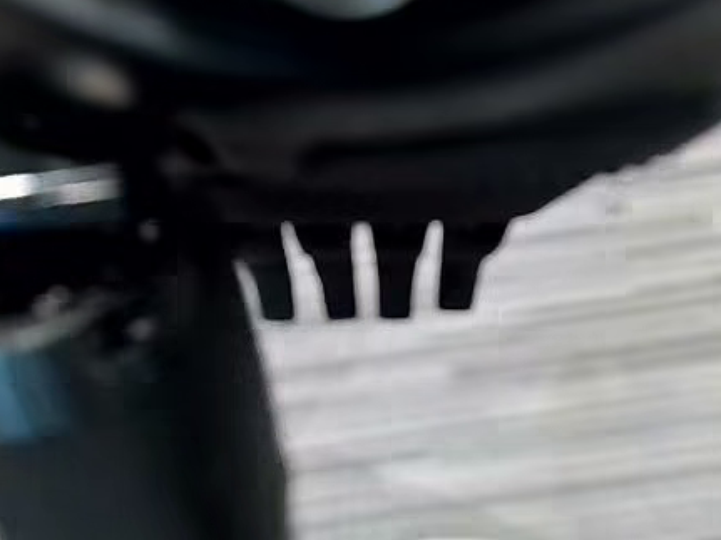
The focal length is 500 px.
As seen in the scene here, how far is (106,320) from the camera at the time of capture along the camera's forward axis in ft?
0.202

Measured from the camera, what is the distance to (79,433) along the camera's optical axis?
62 mm

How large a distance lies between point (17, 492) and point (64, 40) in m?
0.056

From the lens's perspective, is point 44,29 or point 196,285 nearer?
point 44,29

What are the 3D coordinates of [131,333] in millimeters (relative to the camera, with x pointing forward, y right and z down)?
(63, -28, 8)

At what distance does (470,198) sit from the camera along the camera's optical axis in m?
0.068

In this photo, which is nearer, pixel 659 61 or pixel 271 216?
pixel 659 61

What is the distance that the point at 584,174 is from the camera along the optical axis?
0.206ft

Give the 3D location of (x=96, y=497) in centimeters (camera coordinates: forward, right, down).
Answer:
(6.6, -3.5, 3.0)

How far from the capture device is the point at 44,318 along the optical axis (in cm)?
6.0

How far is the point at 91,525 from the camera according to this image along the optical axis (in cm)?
6.8

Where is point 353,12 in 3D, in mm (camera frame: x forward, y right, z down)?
(47, 0, -22)

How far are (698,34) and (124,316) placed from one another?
0.069 m

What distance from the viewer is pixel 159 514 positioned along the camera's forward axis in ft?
0.227

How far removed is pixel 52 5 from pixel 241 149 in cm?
2.0

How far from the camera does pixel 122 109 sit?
0.055 meters

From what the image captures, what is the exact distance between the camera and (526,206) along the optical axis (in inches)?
2.80

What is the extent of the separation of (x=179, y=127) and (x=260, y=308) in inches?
2.95
